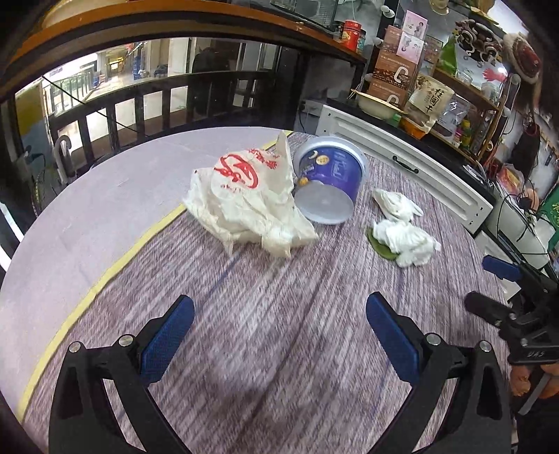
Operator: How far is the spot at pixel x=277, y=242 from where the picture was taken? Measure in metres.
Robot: 0.161 metres
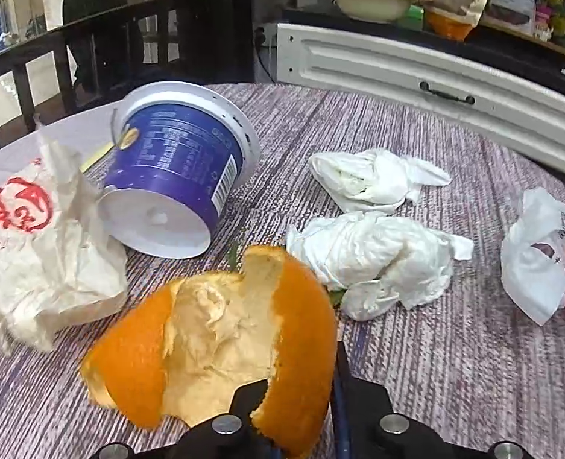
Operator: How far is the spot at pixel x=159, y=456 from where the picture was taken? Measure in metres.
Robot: 0.073 metres
